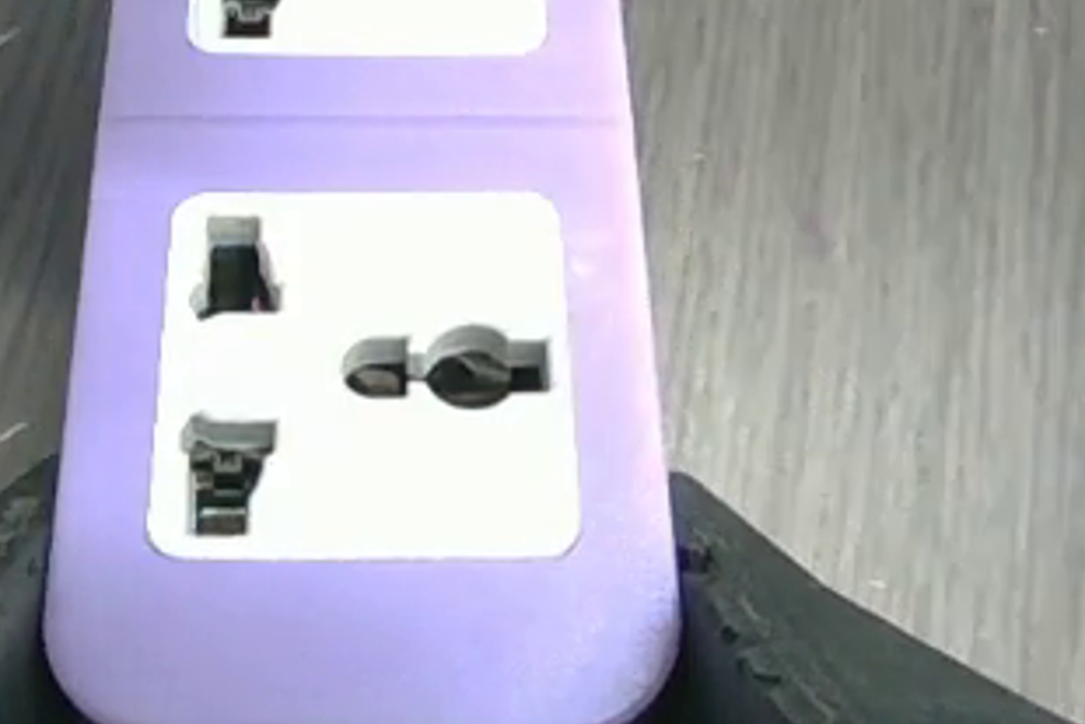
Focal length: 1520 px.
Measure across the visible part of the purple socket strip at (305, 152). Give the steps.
Physical size ≈ 4.7 cm
Endpoints: (100, 155), (632, 149)
Apparent size = √((632 − 100)² + (155 − 149)²) = 532 px
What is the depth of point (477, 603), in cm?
11.4
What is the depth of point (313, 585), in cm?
11.5
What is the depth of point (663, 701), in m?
0.12
